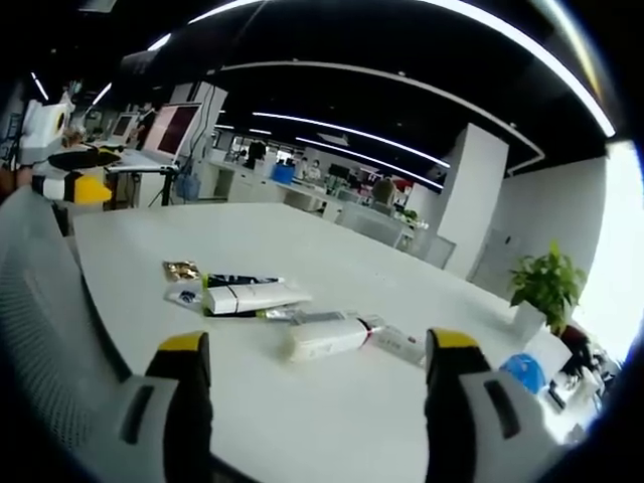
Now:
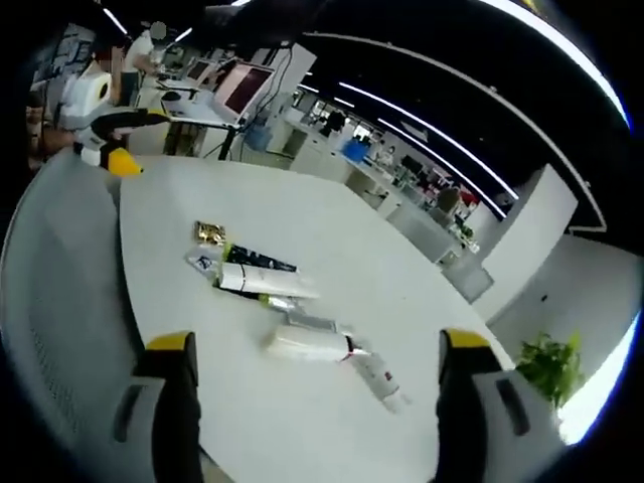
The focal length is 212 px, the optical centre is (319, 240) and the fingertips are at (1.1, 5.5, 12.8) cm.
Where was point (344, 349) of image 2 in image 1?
[363, 330]
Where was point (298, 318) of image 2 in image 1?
[305, 317]
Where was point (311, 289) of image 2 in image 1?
[302, 292]
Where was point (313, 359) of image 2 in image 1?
[336, 352]
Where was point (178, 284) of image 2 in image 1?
[167, 321]
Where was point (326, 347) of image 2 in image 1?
[346, 334]
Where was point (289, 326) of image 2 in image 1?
[301, 325]
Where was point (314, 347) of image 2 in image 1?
[335, 337]
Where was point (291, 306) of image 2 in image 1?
[290, 314]
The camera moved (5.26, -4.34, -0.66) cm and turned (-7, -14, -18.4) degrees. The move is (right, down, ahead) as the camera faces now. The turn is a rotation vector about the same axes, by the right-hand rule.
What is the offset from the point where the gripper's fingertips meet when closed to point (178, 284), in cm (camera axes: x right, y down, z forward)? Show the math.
Match in image 1: (167, 321)
Lens distortion: too large to triangulate
Estimated depth ≈ 25.6 cm
Right of the camera ≈ -20.7 cm
Down from the camera ≈ 6.5 cm
Offset = (right, down, depth) − fingertips = (-20.7, 6.5, 25.6) − (1.1, 5.5, 12.8) = (-21.8, 1.0, 12.8) cm
Between the fingers? no
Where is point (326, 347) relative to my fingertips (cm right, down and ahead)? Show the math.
Match in image 1: (346, 334)
Lens distortion: small
Corrected for the turn = (346, 334) rotated by (7, 14, 18.4) degrees = (370, 320)
Parallax in x = 370 − 326 = 44 px
Pixels from centre = 370 − 319 = 51 px
Depth = (focal length × move right − pixels from centre × move ahead) ÷ parallax = (212 × 5.26 − 51 × (-0.66)) ÷ 44 = (1115.12 − (-33.66)) ÷ 44 = 1148.78 ÷ 44 = 26.1 cm
Right of the camera ≈ 0.9 cm
Down from the camera ≈ 14.6 cm
Offset = (right, down, depth) − fingertips = (0.9, 14.6, 26.1) − (1.1, 5.5, 12.8) = (-0.2, 9.1, 13.3) cm
Between the fingers? no
